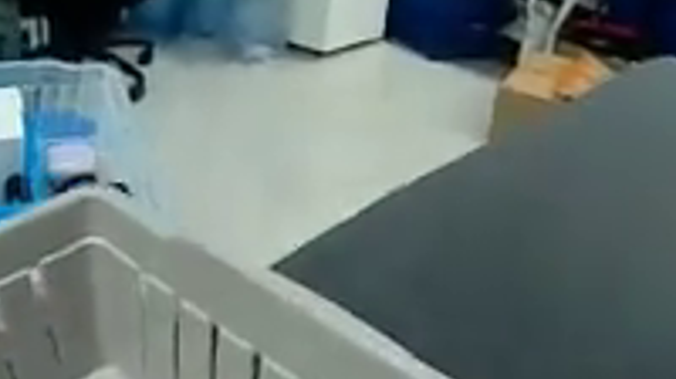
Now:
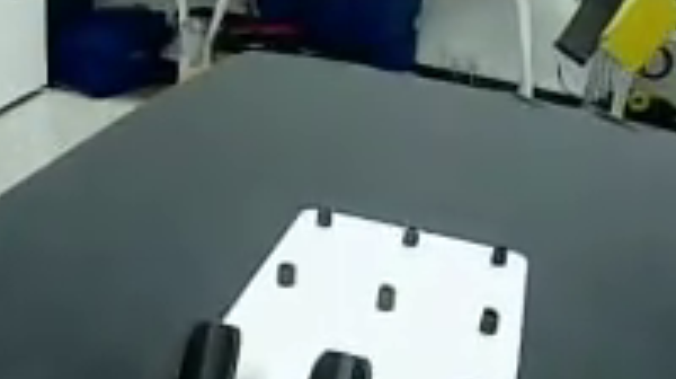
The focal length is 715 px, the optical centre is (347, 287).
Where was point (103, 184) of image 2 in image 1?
[593, 164]
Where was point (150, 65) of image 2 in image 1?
[488, 39]
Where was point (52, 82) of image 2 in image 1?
[387, 35]
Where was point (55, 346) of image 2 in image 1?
[601, 332]
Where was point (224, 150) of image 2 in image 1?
out of view
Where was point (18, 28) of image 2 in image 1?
out of view
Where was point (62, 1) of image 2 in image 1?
out of view
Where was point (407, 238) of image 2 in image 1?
out of view
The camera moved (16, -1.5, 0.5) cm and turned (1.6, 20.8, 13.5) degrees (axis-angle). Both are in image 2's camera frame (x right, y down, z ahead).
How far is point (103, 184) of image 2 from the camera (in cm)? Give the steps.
In image 1: (593, 164)
Lens distortion: too large to triangulate
Depth by eye ~ 53.1 cm
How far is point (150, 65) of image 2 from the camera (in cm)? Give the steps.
In image 1: (488, 39)
Lens distortion: too large to triangulate
Depth by eye ~ 299.4 cm
